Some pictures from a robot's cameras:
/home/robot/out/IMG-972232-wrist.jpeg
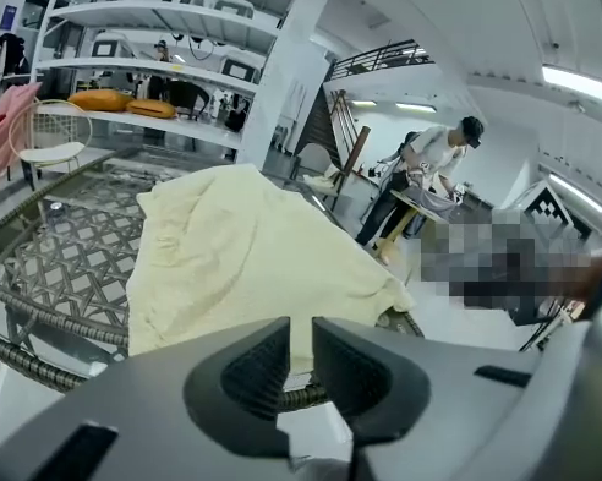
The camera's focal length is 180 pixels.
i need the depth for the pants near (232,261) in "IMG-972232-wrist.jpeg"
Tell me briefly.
209 mm.
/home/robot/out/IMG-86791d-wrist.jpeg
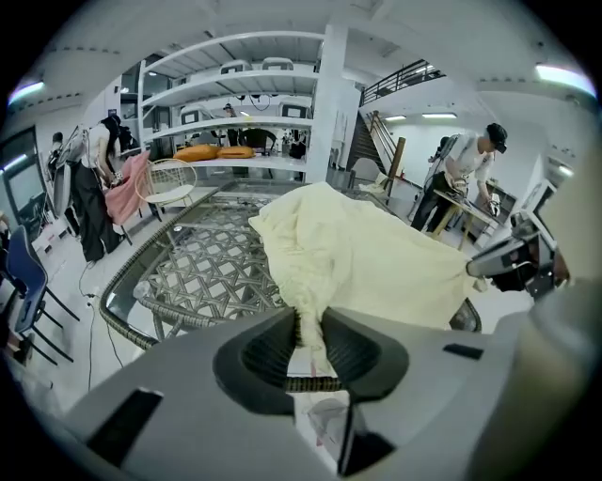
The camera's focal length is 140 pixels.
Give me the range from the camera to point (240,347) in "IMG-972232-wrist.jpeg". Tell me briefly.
Roughly 74 mm from the viewpoint.
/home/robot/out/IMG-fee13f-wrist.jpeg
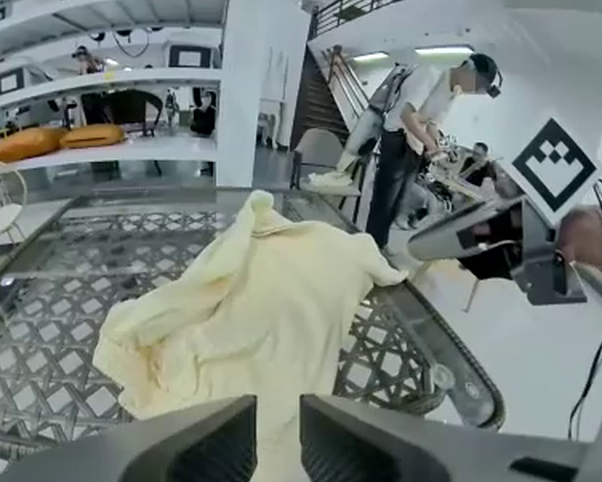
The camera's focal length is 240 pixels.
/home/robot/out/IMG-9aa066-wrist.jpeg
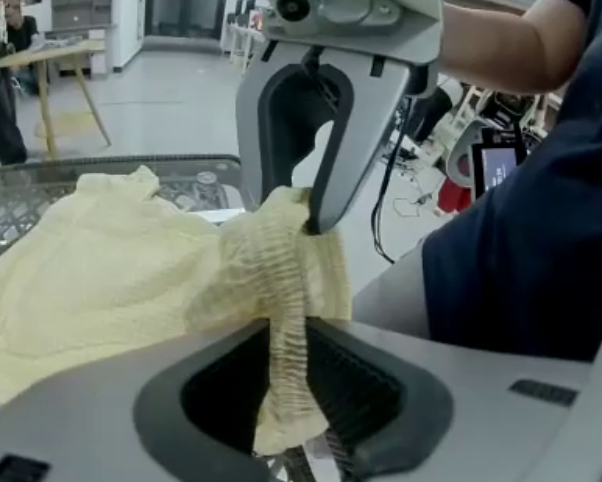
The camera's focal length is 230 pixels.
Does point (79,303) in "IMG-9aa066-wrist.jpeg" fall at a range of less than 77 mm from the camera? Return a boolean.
false
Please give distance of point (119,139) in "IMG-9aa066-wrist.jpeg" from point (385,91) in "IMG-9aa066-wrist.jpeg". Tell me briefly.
That's roughly 2073 mm.
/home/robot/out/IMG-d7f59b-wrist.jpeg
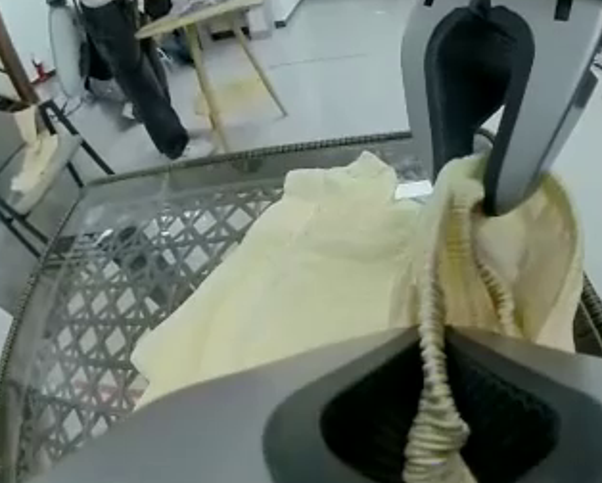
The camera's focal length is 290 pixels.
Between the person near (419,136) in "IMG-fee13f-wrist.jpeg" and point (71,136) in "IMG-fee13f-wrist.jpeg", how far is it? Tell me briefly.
~1984 mm
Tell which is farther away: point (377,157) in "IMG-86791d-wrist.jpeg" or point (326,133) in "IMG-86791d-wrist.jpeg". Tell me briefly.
It's point (377,157) in "IMG-86791d-wrist.jpeg".
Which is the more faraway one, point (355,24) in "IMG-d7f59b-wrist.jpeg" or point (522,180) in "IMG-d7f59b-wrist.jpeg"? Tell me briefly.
Farther: point (355,24) in "IMG-d7f59b-wrist.jpeg"
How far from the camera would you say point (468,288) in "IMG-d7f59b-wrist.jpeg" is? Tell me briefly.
Maybe 107 mm.
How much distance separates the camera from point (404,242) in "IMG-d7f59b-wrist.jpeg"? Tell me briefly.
Roughly 212 mm from the viewpoint.
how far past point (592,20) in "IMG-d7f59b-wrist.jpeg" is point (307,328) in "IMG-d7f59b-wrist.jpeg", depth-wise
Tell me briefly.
My estimate is 148 mm.
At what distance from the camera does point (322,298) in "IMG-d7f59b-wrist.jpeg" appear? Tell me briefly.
The depth is 197 mm.
